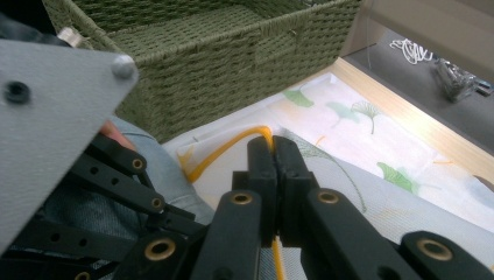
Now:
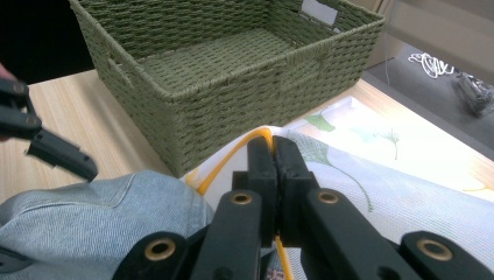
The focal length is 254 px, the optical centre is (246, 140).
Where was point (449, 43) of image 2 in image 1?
[428, 29]
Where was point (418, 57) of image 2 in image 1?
[399, 44]
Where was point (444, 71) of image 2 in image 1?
[423, 58]
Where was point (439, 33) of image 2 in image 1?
[419, 18]
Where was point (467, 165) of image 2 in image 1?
[439, 140]
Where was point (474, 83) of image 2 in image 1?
[451, 69]
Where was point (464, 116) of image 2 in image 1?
[440, 101]
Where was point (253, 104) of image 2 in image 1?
[227, 76]
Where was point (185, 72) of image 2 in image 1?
[159, 48]
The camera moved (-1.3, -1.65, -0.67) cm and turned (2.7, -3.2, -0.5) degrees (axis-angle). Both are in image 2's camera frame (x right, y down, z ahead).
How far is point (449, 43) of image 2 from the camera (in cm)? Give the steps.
Same point in image 1: (428, 29)
Lens distortion: small
With the camera's turn undone = (428, 29) rotated by (-2.7, 3.2, 0.5) degrees = (447, 40)
Shift in y = 40 - 43 = -3 px, too small to triangulate
Depth by eye ≈ 126.9 cm
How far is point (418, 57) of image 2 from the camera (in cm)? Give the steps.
Same point in image 1: (399, 44)
Lens distortion: small
With the camera's turn undone = (399, 44) rotated by (-2.7, 3.2, 0.5) degrees = (417, 56)
Shift in x = 417 - 418 = -1 px, too small to triangulate
Depth by eye ≈ 201.3 cm
